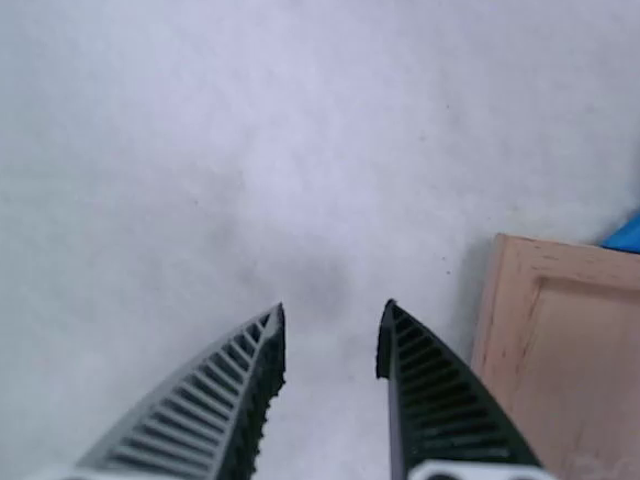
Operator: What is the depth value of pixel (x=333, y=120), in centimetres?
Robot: 13.5 centimetres
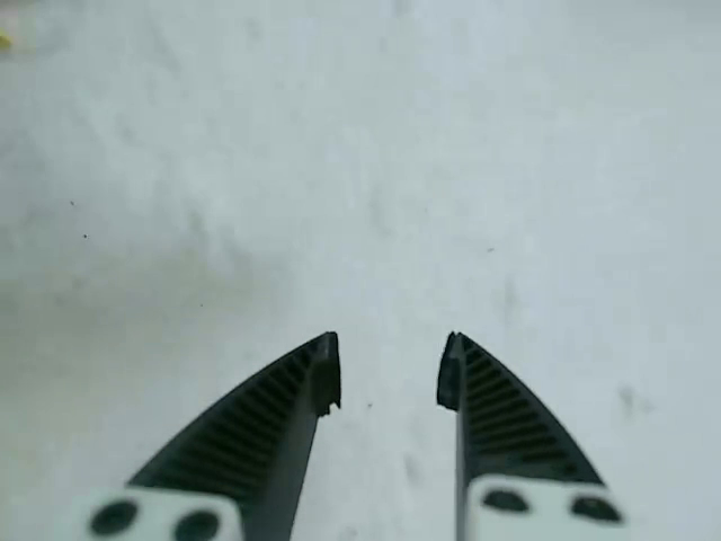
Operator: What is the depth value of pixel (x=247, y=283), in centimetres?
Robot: 19.0 centimetres
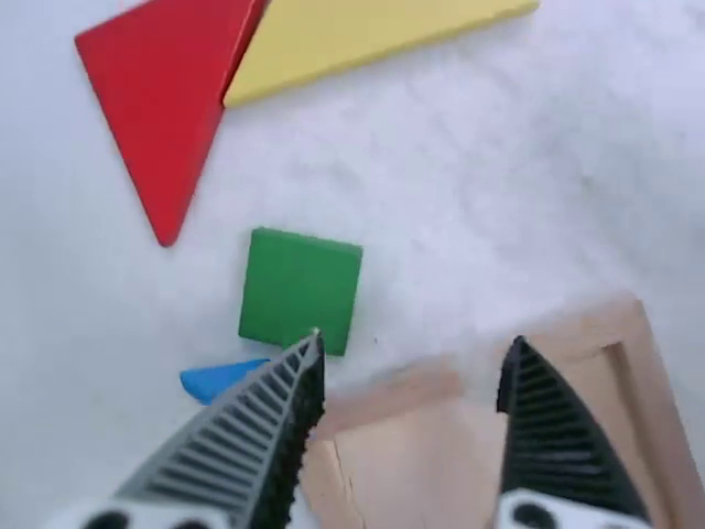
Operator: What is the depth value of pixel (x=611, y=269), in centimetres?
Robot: 16.1 centimetres
